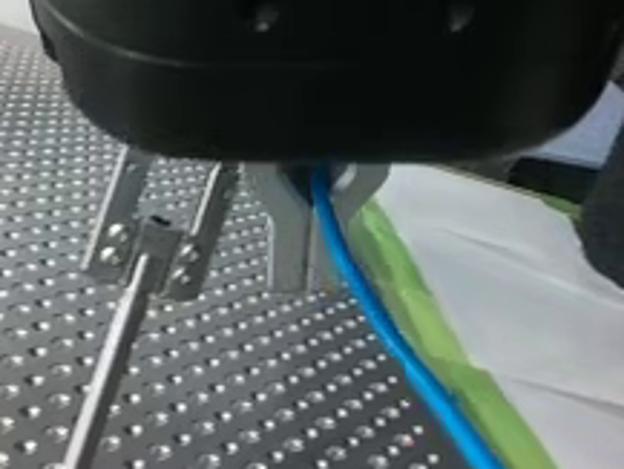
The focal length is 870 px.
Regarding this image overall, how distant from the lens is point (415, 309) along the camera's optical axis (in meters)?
0.550

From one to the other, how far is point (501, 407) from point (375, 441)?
107 millimetres

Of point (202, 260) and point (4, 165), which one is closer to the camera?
point (202, 260)

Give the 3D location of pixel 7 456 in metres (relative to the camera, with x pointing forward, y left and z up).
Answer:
(0.299, 0.106, -0.077)

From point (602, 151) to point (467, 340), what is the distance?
0.579 meters

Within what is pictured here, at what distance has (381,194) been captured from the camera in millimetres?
764

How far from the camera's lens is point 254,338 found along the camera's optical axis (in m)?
0.443

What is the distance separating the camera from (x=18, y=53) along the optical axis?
0.729 meters

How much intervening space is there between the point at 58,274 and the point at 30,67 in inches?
13.40

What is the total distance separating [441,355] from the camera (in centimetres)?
50.3

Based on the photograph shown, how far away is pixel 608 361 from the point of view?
614 mm

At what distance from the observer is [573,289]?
30.12 inches

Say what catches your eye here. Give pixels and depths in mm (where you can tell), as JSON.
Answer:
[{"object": "blue cable", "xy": [406, 355]}, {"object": "clip", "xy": [150, 243], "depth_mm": 224}, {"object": "post", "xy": [93, 412], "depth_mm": 247}]

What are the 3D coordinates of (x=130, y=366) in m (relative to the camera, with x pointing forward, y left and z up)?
(0.377, 0.079, -0.058)

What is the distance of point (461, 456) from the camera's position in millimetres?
415

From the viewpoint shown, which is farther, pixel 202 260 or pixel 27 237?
pixel 27 237

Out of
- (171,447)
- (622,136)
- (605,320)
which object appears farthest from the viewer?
(622,136)

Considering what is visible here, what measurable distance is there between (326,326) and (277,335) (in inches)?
1.46
